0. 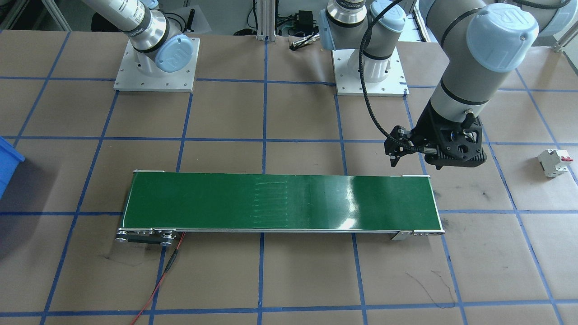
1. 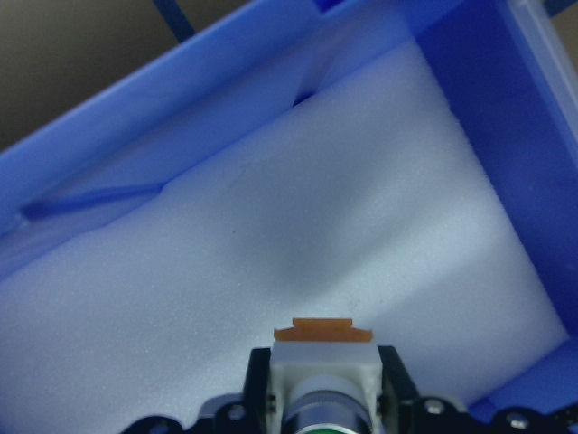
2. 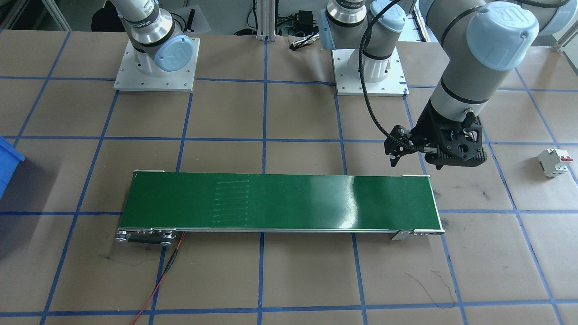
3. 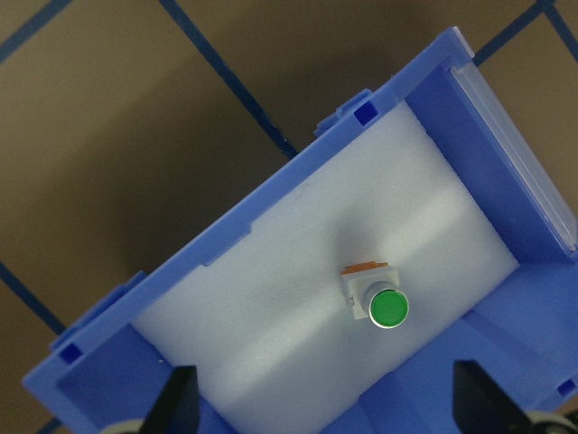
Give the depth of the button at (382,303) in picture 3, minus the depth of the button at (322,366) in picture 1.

179 mm

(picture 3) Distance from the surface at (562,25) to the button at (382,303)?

279 mm

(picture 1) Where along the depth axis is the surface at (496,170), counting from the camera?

218 mm

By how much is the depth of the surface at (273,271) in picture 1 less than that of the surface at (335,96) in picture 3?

119 mm

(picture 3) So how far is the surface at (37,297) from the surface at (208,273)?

141 mm

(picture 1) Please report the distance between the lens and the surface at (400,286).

228 mm

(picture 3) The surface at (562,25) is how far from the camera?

348 mm

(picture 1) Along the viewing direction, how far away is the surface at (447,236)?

227 mm

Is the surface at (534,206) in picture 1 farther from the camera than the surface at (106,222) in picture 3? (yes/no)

No

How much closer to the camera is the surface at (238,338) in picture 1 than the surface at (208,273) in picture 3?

116 mm

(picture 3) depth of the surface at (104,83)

323 mm

